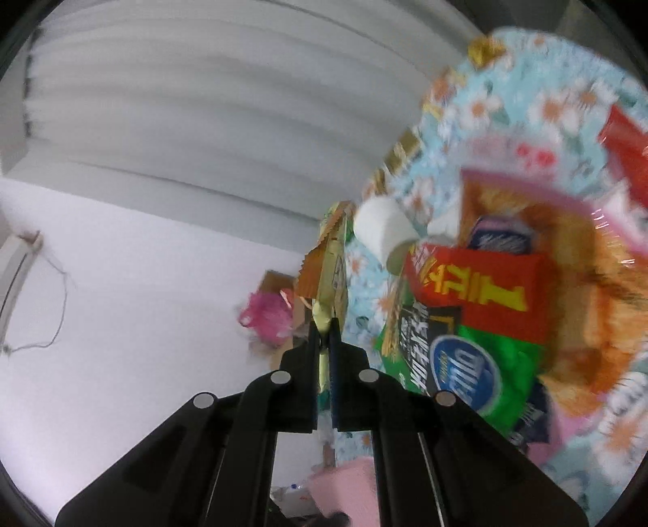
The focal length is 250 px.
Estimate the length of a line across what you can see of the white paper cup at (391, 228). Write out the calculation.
Real span ≈ 6.2 cm
Edge pixels: (368, 250), (405, 216)
Span in pixels = sqrt((405 - 368)^2 + (250 - 216)^2) = 50 px
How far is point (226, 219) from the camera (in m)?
1.115
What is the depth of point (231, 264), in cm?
118.0
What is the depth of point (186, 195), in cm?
105.8
